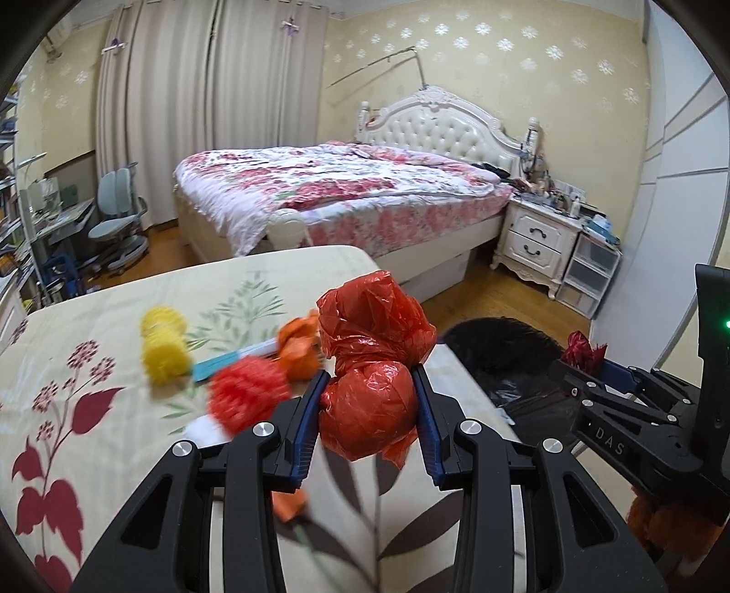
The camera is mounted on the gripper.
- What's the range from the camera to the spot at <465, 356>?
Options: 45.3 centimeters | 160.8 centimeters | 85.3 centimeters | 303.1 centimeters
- 45.3 centimeters
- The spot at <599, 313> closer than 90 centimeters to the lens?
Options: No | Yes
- No
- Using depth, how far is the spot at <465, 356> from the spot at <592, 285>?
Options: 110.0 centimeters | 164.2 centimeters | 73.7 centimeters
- 164.2 centimeters
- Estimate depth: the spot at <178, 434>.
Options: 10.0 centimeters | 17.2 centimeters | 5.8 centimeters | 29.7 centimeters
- 17.2 centimeters
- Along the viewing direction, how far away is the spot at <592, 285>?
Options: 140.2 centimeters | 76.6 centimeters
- 140.2 centimeters
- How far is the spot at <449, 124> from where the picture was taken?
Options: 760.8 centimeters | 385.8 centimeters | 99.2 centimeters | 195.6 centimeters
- 195.6 centimeters
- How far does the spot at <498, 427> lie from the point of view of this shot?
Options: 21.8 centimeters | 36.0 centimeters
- 21.8 centimeters
